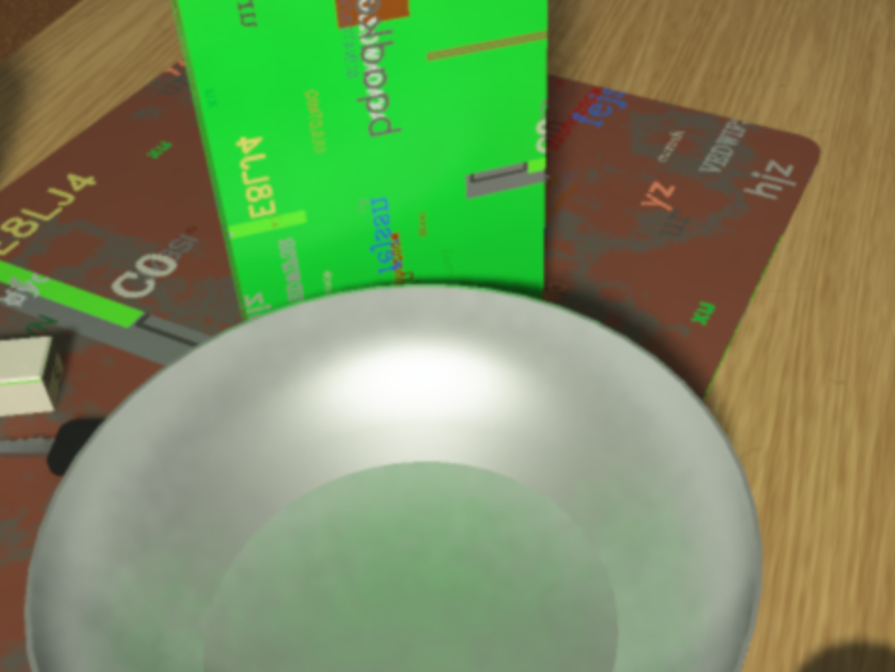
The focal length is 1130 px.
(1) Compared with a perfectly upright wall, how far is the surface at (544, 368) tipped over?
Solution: Around 30 degrees
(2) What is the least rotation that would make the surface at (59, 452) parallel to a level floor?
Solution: Around 2 degrees
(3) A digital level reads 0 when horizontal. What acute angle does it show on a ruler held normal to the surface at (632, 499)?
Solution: Around 51 degrees
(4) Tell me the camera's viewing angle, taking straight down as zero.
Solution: Around 47 degrees
